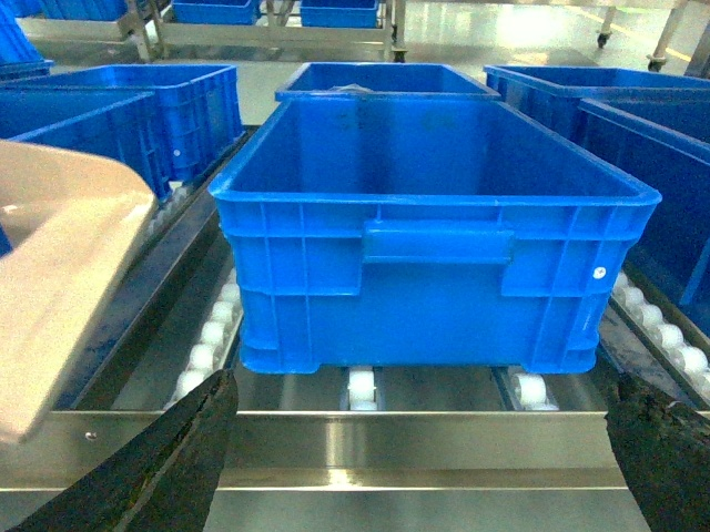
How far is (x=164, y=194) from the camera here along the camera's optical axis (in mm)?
755

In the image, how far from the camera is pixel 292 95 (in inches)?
26.51

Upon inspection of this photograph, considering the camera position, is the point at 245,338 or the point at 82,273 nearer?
the point at 82,273

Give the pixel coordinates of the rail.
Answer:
[423,439]

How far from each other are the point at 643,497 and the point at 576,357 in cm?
33.3

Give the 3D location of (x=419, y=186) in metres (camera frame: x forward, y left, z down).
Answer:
(0.738, -0.095, -0.147)

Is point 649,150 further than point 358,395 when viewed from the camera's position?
Yes

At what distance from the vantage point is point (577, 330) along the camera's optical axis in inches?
14.74

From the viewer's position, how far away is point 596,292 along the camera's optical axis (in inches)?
13.70

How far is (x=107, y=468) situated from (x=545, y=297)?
0.338 metres

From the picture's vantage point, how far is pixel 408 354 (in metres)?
0.383

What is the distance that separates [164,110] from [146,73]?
42.4 centimetres

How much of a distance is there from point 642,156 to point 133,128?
717 millimetres

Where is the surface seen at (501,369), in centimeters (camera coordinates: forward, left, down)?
(41.5, -13.0, 8.9)

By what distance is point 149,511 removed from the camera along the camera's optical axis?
0.229 ft

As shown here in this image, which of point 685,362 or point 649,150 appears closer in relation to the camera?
point 685,362

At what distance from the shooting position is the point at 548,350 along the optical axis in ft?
1.258

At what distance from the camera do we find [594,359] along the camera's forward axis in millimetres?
392
